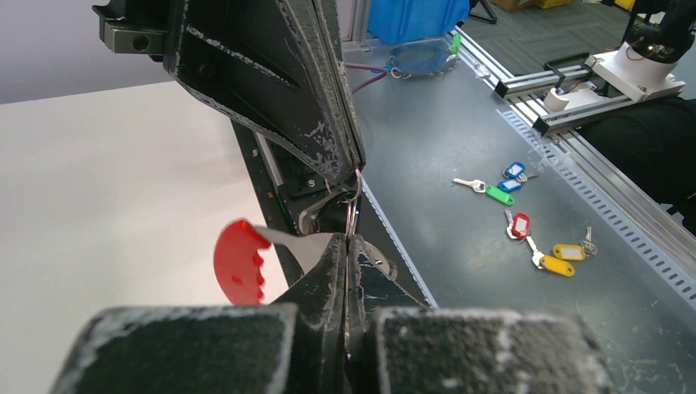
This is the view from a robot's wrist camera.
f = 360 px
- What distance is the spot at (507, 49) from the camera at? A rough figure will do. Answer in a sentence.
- I'd estimate 2.53 m.
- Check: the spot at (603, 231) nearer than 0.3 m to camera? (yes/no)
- No
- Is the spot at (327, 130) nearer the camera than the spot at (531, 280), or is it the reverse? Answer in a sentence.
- It looks like the spot at (327, 130) is nearer.
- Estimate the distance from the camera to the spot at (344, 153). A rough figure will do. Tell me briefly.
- About 0.13 m from the camera.
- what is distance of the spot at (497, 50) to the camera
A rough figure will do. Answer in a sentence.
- That's 2.50 m.
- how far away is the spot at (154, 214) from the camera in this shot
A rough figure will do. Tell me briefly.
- Roughly 0.49 m.
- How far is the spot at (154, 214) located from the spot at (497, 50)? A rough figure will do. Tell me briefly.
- About 2.63 m, straight-line.
